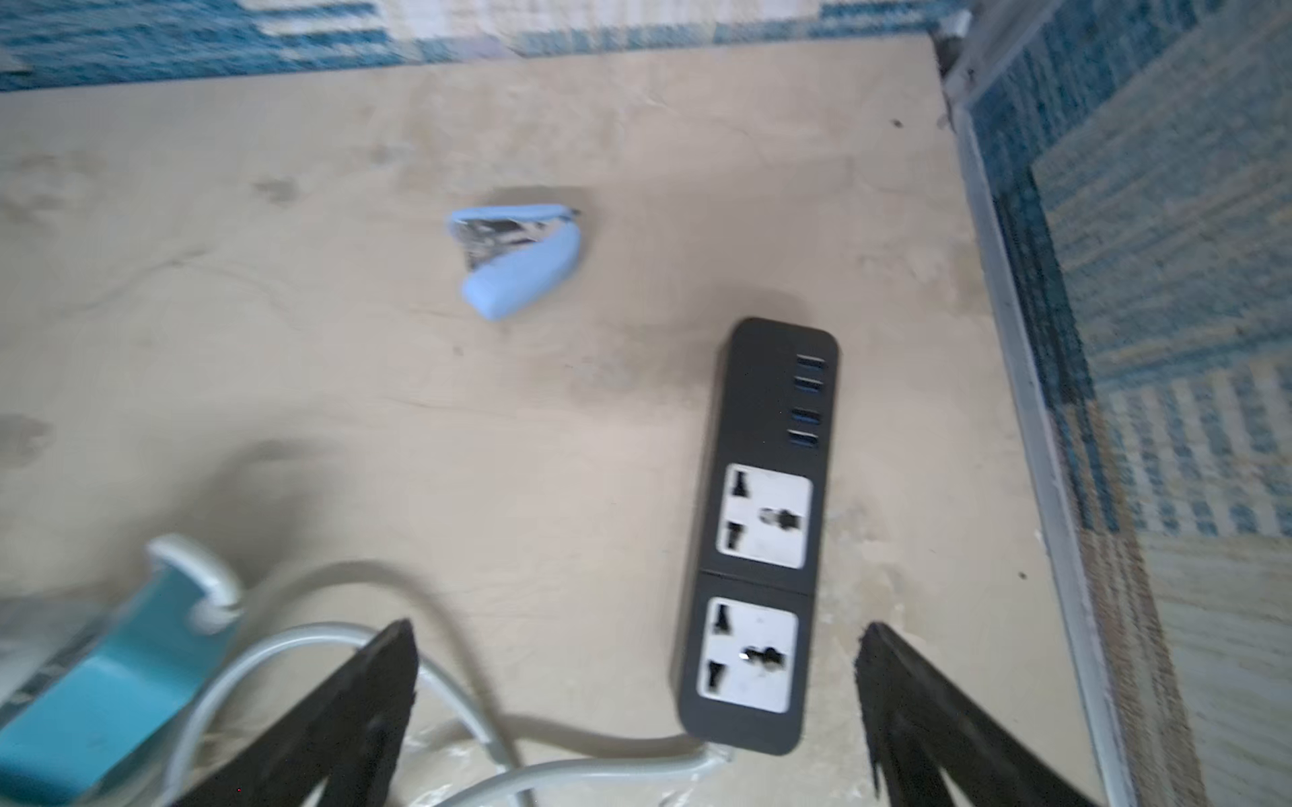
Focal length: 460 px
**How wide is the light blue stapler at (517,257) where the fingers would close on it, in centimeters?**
About 5.4 cm.

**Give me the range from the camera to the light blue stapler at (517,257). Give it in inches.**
About 8.3 in.

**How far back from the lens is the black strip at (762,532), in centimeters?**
About 18.8 cm.

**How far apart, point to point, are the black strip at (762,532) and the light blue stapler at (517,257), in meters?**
About 0.158 m.

